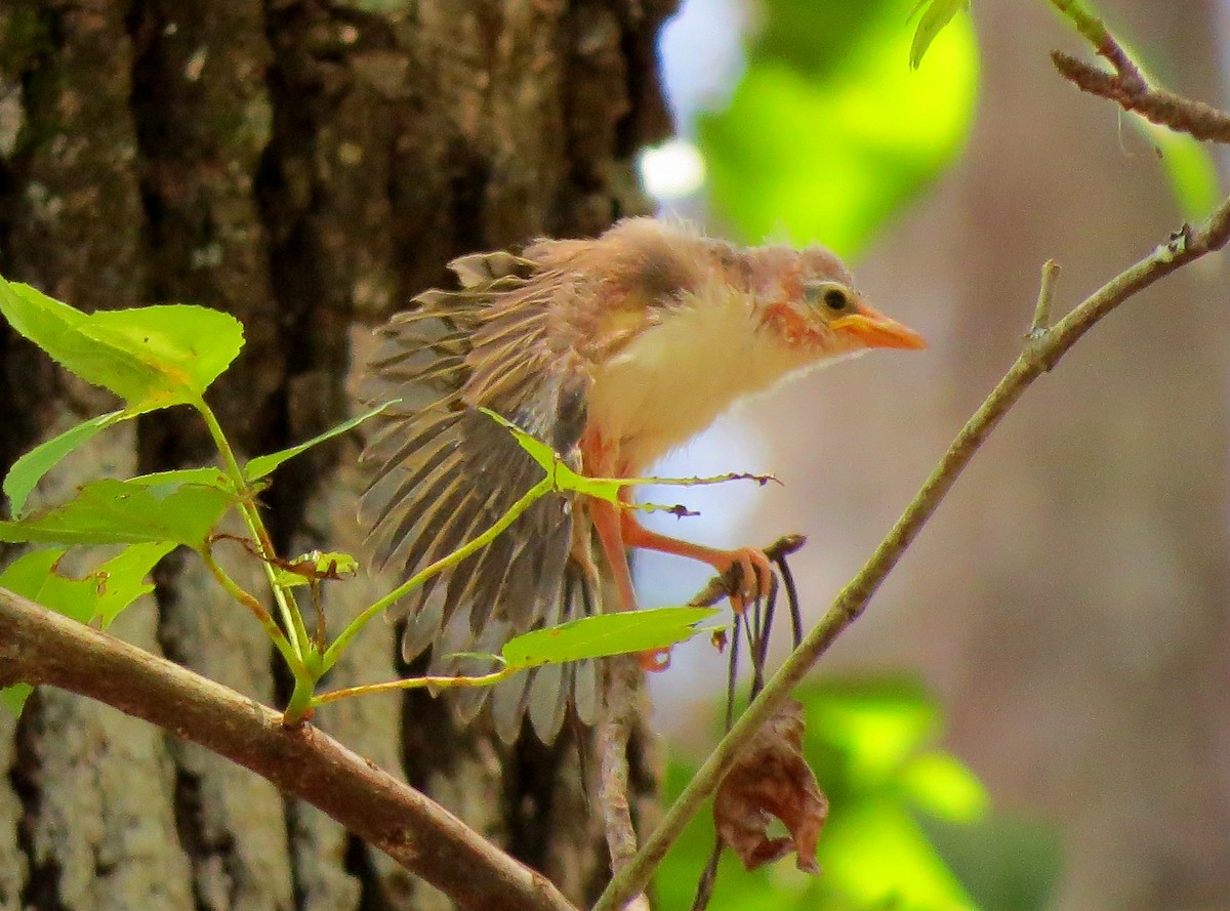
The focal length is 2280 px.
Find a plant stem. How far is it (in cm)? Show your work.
Location: (258, 534)
Endpoints: (202, 399), (300, 662)
Apparent size = √((300 − 202)² + (662 − 399)²) = 281 px
Actual size ≈ 4.4 cm
Depth = focal length × actual size / apparent size = 2280 × 4.4 / 281 = 35.7 cm
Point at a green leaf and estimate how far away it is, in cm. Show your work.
Location: (607, 634)
Endpoints: (500, 654), (718, 613)
Apparent size = √((718 − 500)² + (654 − 613)²) = 222 px
Actual size ≈ 3.4 cm
Depth = focal length × actual size / apparent size = 2280 × 3.4 / 222 = 34.9 cm
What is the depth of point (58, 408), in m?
0.52
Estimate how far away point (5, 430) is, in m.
0.51
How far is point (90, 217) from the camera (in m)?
0.52
